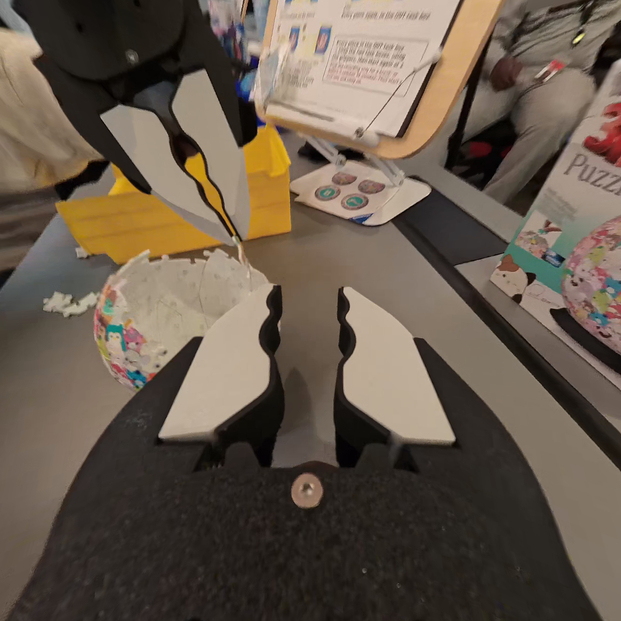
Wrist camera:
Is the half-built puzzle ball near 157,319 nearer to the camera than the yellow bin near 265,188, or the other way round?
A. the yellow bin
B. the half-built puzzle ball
B.
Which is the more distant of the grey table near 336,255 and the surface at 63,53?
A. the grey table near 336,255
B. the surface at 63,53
A.
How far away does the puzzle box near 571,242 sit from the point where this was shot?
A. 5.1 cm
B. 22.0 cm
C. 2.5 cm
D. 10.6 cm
B.
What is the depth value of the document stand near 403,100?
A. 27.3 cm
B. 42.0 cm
A.
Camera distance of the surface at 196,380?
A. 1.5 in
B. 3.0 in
B.
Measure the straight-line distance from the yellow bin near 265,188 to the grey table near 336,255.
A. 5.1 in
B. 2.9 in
A.
